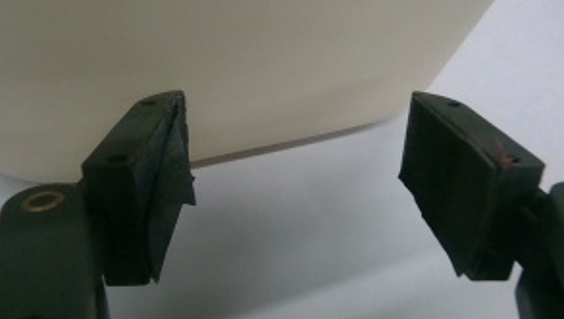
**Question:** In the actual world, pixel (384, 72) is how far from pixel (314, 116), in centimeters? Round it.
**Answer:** 3 cm

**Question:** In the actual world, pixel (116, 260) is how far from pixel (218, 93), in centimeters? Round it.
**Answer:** 5 cm

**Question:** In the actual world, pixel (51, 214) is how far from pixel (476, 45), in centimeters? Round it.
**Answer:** 22 cm

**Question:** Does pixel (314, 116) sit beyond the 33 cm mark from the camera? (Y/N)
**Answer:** N

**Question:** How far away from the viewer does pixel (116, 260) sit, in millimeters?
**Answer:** 81 mm

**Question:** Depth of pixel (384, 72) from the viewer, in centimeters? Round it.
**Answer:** 13 cm

